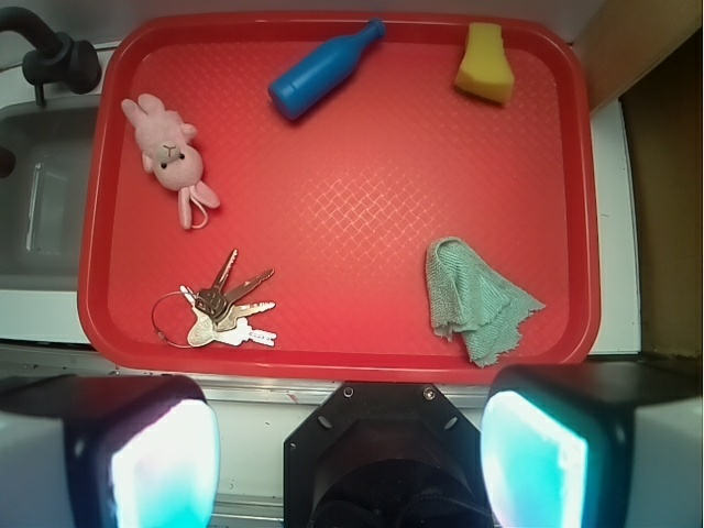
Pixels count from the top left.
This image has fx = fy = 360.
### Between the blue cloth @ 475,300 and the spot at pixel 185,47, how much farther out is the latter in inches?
approximately 1.7in

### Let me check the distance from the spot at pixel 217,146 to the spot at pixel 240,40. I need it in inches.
approximately 4.0in

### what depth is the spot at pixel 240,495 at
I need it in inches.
approximately 11.1in

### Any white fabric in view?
no

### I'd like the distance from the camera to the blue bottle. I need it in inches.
approximately 11.4in

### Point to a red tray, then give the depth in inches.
331,354, 11.3in

